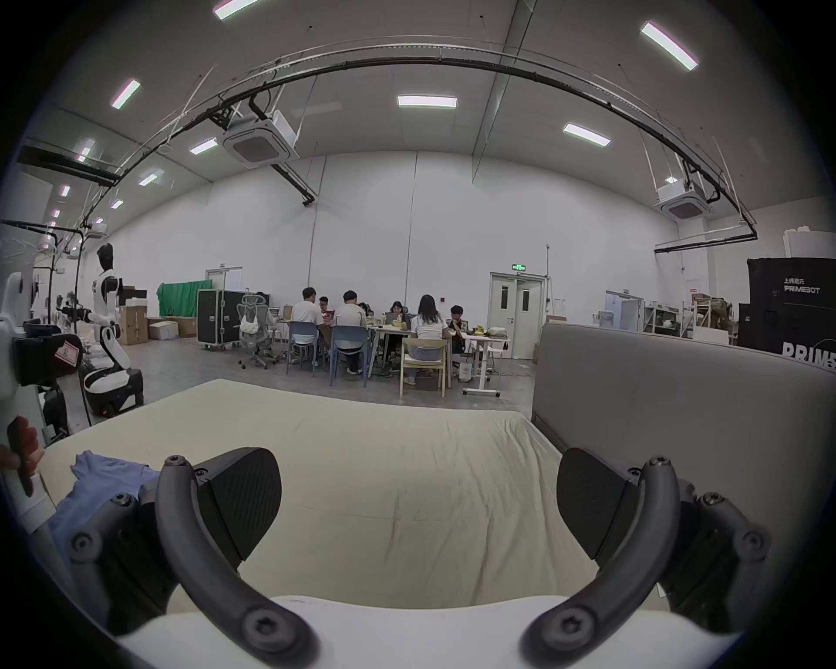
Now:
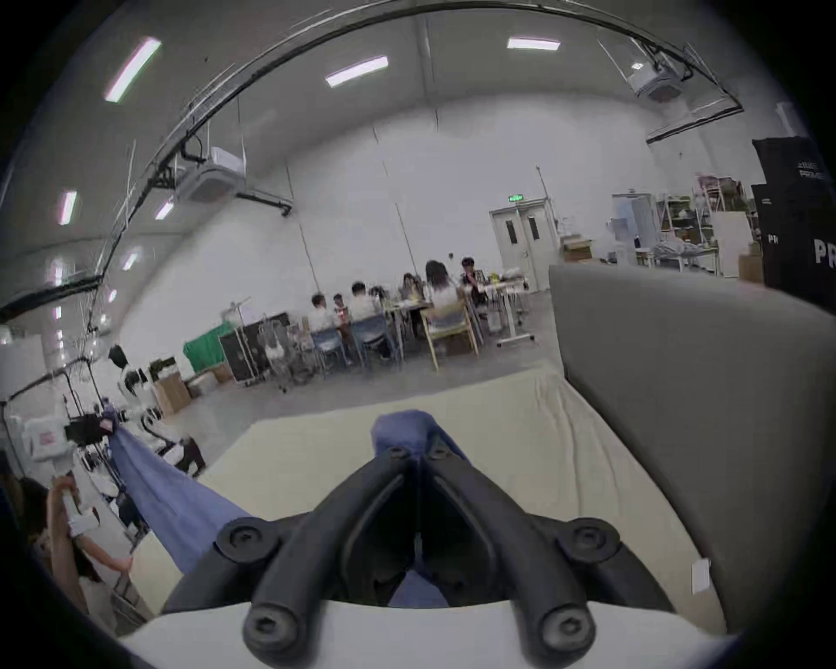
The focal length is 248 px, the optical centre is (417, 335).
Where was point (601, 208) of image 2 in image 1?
[593, 300]
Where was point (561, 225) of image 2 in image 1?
[551, 304]
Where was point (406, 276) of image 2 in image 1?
[396, 304]
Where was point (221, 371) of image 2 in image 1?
[186, 325]
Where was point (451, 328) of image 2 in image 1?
[426, 362]
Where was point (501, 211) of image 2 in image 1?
[501, 276]
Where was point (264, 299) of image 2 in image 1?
[252, 275]
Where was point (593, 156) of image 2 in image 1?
[602, 251]
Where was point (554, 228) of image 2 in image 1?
[544, 305]
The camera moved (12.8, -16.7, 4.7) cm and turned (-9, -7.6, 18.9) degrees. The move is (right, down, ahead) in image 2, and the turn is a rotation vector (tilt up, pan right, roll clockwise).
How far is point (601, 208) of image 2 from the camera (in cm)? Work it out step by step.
In image 1: (593, 300)
Lens distortion: too large to triangulate
Estimated depth ≈ 494.5 cm
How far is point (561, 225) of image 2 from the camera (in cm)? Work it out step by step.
In image 1: (551, 304)
Lens distortion: too large to triangulate
Estimated depth ≈ 527.5 cm
